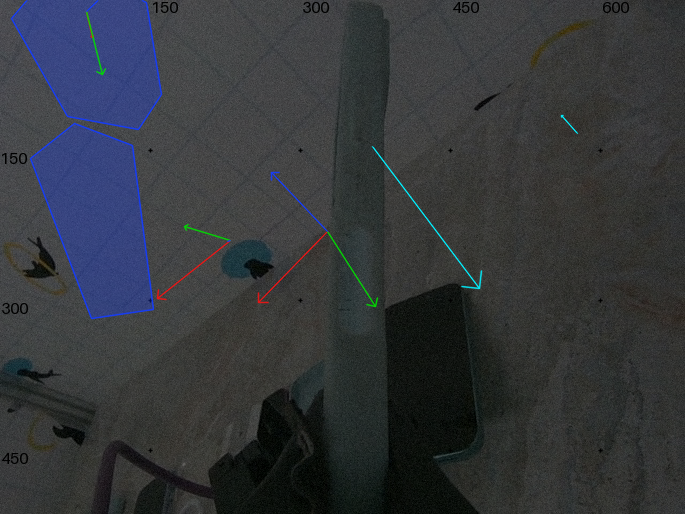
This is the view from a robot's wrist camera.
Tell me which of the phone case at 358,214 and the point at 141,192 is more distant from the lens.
the point at 141,192
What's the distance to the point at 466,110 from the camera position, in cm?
around 47.5 cm
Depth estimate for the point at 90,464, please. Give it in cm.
around 69.8 cm
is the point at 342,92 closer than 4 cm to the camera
no
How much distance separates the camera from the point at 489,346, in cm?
around 28.2 cm
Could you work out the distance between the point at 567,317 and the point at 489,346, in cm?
around 5.3 cm
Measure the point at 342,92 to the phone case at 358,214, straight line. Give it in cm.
around 3.4 cm
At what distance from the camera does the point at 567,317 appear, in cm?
around 25.5 cm
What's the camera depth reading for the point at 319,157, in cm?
around 51.1 cm
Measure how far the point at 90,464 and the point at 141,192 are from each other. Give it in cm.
around 49.2 cm
